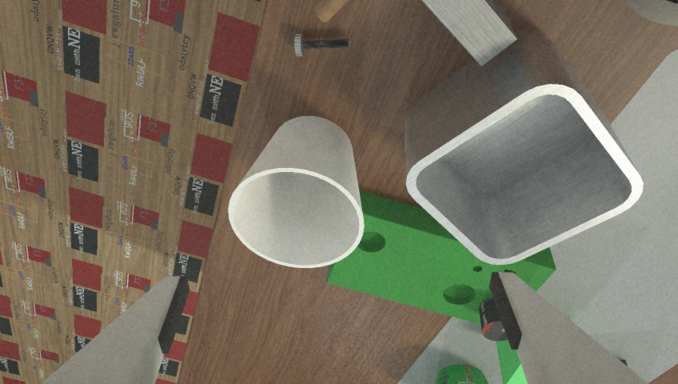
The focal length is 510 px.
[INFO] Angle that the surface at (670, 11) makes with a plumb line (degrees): 90
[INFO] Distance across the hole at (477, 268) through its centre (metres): 0.008
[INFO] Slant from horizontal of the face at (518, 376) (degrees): 1
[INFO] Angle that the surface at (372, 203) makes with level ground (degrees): 90
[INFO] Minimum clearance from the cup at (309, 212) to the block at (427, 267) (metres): 0.017
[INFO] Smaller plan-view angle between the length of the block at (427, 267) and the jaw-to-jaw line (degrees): 17
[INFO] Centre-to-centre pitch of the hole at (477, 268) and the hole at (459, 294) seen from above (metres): 0.036
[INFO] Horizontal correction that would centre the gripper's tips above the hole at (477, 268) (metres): 0.223
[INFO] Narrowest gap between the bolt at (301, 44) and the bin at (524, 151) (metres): 0.062
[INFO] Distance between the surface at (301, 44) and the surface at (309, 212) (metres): 0.126
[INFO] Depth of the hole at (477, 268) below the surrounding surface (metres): 0.004
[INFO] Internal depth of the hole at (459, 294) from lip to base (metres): 0.007
